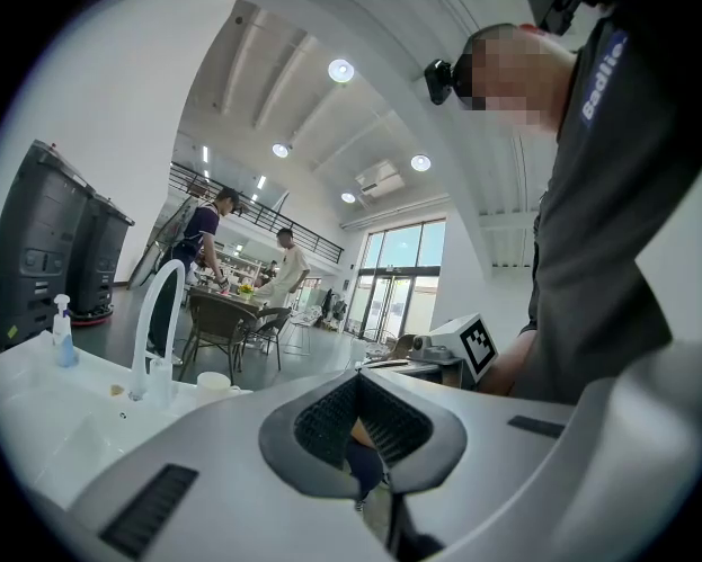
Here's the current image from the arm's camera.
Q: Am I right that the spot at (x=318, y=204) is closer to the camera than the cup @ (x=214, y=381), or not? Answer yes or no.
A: no
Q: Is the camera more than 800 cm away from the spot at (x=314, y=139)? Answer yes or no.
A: no
